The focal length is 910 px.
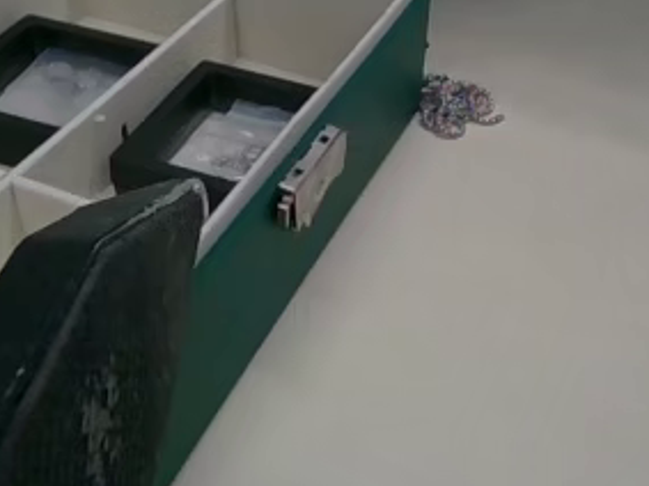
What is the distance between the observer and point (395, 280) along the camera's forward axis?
306mm

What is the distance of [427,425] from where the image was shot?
0.875 feet

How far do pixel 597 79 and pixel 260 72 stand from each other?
0.150 metres

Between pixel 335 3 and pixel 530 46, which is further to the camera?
pixel 530 46

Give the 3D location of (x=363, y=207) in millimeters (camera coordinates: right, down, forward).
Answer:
(15, -13, 333)

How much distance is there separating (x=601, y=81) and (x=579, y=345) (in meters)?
0.151

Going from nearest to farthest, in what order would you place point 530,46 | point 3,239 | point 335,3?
point 3,239, point 335,3, point 530,46

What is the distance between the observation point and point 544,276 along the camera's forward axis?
306 millimetres

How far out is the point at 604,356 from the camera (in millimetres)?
281

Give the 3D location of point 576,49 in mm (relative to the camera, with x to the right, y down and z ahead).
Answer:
(119, -91, 406)

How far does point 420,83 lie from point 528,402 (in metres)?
0.146

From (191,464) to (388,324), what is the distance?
0.240ft

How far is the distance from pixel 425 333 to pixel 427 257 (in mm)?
34

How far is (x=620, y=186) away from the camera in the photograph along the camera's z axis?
0.338 metres

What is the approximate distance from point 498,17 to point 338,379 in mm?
226

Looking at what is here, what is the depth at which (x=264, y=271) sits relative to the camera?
0.267m

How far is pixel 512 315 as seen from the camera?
0.966 ft

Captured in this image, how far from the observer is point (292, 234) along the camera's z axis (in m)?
0.277

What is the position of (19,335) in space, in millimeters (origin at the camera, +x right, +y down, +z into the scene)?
(-22, 6, 70)

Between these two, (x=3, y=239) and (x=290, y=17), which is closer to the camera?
(x=3, y=239)

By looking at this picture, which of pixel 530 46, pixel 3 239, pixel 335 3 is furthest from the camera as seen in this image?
pixel 530 46

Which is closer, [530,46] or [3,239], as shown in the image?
[3,239]

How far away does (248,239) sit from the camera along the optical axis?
24.8 cm
